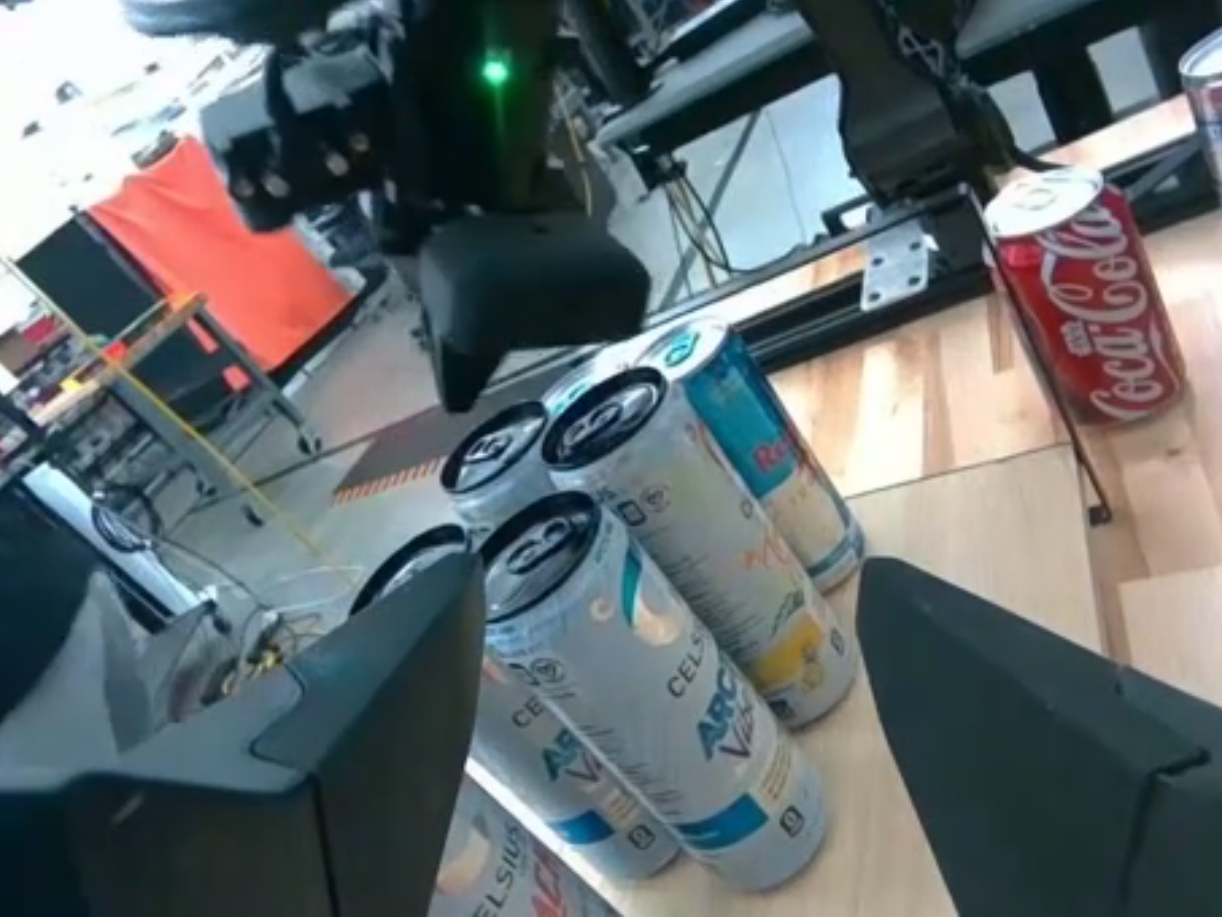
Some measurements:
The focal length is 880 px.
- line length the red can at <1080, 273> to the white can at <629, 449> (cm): 24.0
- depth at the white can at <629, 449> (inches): 11.7
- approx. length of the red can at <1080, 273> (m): 0.128
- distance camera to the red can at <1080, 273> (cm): 39.1
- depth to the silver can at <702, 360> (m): 0.362
